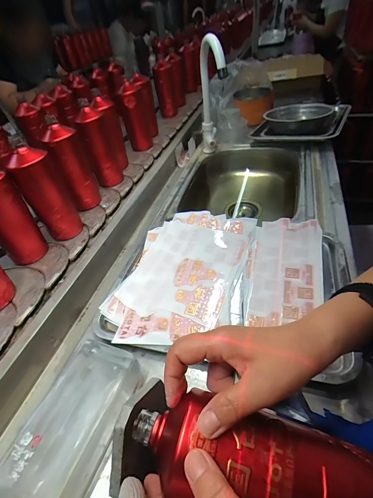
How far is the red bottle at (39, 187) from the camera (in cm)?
56.9
